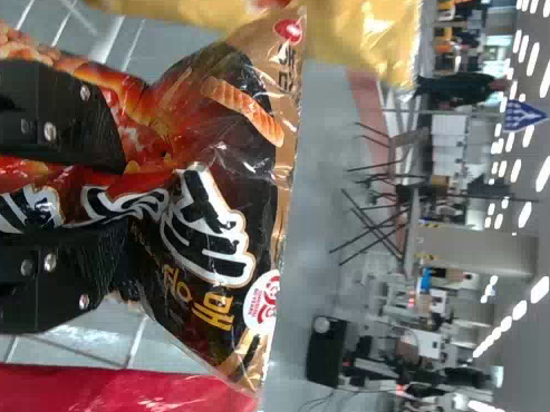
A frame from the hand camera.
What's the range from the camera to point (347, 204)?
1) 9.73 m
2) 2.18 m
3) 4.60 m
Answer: 3
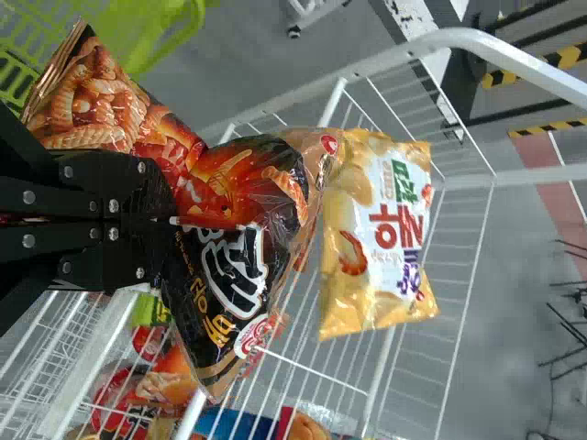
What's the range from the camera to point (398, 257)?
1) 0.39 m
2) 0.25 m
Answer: 1
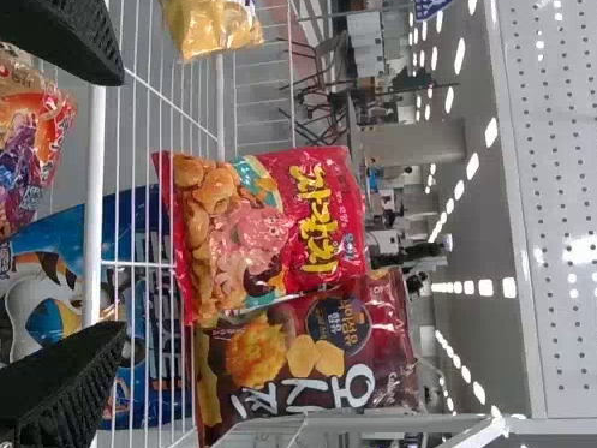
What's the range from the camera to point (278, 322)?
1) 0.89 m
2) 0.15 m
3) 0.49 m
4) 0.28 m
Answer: 3
